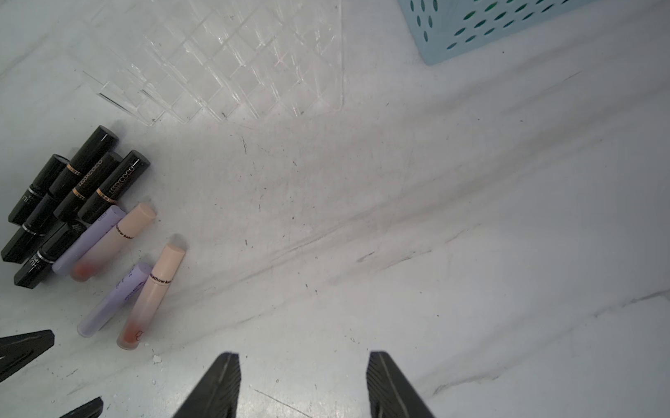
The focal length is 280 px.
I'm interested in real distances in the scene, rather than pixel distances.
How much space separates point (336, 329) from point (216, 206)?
15.1cm

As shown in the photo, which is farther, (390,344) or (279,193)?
(279,193)

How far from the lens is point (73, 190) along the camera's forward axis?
24.3 cm

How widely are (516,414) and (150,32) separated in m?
0.475

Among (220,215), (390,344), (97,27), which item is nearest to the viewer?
(390,344)

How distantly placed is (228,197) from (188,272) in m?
0.077

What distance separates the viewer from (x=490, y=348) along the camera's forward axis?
0.755 feet

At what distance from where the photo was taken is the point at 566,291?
0.235 m

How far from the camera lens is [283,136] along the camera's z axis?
0.261 metres

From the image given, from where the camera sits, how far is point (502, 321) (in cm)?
23.3

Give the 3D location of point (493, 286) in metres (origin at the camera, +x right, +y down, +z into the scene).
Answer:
(0.124, 0.058, 0.237)

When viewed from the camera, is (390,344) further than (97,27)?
No

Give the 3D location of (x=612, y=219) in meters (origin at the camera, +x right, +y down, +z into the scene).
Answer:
(0.212, 0.007, 0.241)

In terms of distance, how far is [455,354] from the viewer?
23.0 cm

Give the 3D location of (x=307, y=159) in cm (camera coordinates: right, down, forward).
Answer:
(-2.8, -4.3, 25.7)

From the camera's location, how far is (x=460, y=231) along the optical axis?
243 millimetres

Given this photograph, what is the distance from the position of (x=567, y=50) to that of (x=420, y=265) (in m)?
0.213

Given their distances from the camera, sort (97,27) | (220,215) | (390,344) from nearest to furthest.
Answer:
(390,344) → (220,215) → (97,27)

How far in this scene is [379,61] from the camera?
26.7 cm

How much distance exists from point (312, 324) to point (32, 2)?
1.619ft

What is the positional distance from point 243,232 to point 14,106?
12.61 inches

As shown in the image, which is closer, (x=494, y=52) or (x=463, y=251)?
(x=463, y=251)

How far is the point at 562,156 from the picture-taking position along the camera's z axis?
0.249 metres
